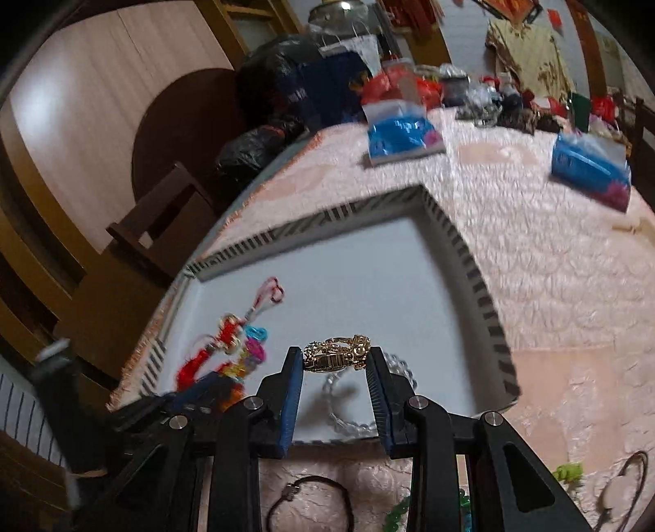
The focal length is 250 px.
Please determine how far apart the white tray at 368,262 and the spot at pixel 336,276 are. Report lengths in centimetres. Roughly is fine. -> 3 cm
